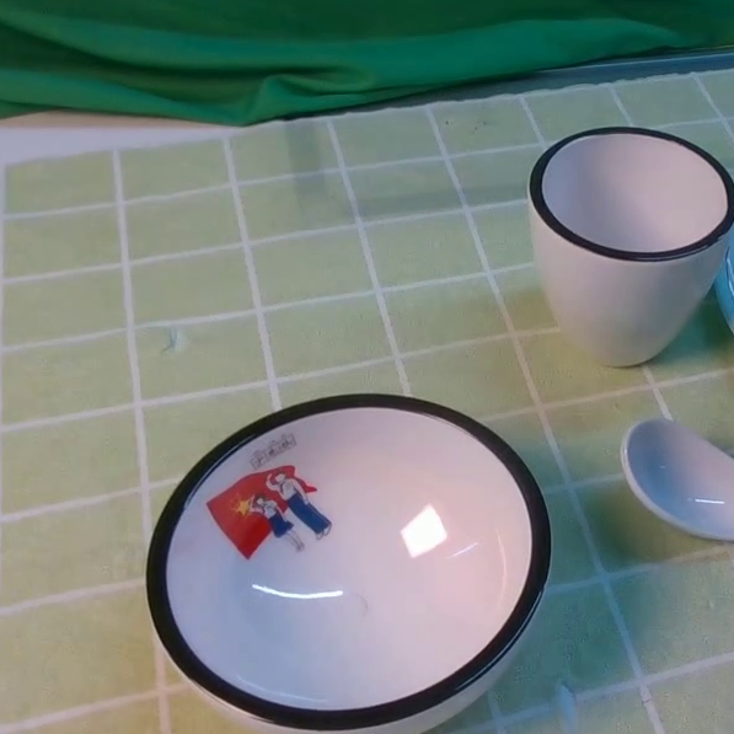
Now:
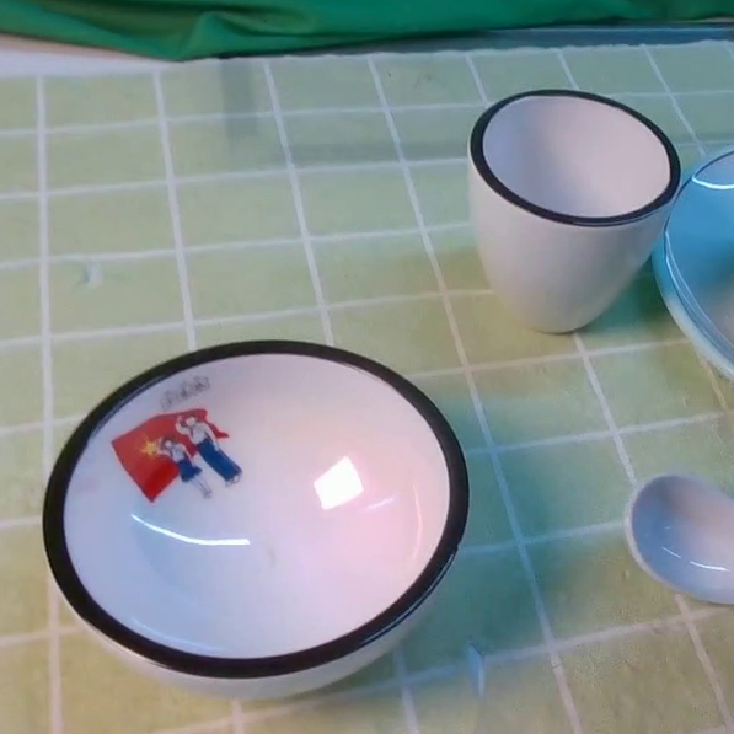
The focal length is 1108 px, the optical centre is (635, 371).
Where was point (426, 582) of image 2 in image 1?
[515, 623]
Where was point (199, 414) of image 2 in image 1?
[288, 471]
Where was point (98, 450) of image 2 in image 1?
[195, 512]
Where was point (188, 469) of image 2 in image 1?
[280, 524]
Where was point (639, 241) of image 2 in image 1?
[702, 271]
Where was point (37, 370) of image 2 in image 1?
[132, 436]
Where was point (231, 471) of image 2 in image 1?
[321, 524]
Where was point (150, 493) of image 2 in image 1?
[246, 550]
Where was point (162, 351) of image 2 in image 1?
[249, 410]
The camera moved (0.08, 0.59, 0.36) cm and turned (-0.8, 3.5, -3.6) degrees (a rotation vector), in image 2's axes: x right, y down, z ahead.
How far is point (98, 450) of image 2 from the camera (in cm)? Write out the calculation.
Match in image 1: (195, 512)
Lens distortion: small
With the camera's turn undone = (195, 512) rotated by (0.8, -3.5, 3.6) degrees = (108, 469)
Parallax in y = 469 − 450 = 19 px
Pixels from centre = 469 − 371 = 98 px
Depth = (focal length × move down − pixels from centre × move ahead) / parallax = (1108 × 0.59 − 98 × 0.36) / 19 = (653.72 − 35.28) / 19 = 618.44 / 19 = 32.5 cm
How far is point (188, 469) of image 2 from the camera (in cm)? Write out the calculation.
Match in image 1: (280, 524)
Lens distortion: small
With the camera's turn undone = (280, 524) rotated by (0.8, -3.5, 3.6) degrees = (196, 486)
Parallax in y = 486 − 469 = 17 px
Pixels from centre = 486 − 371 = 115 px
Depth = (focal length × move down − pixels from centre × move ahead) / parallax = (1108 × 0.59 − 115 × 0.36) / 17 = (653.72 − 41.4) / 17 = 612.32 / 17 = 36.0 cm
